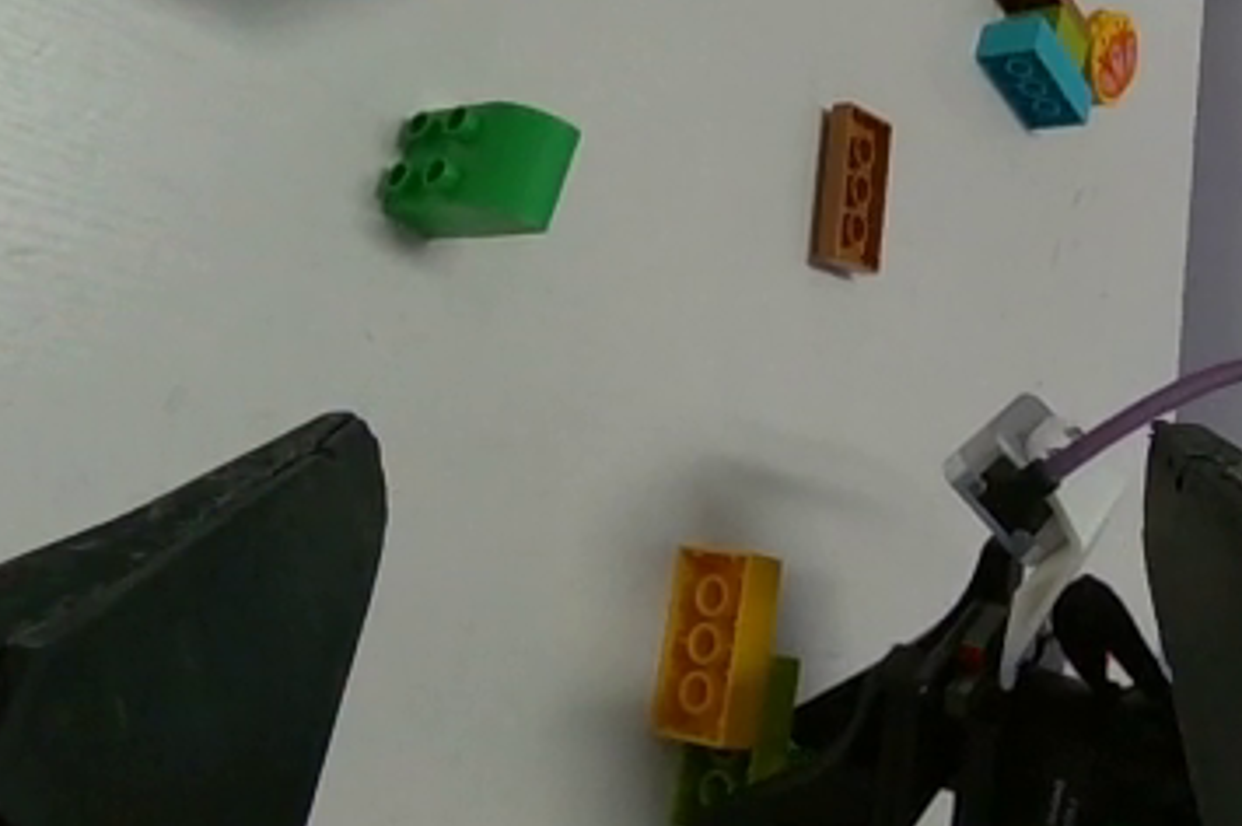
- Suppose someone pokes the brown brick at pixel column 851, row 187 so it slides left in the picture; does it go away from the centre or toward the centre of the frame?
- toward the centre
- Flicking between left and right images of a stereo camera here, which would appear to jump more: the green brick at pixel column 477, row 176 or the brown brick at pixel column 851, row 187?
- the green brick
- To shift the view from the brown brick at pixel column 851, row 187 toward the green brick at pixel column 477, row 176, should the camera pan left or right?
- left
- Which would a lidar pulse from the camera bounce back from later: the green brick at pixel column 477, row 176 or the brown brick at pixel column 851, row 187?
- the brown brick
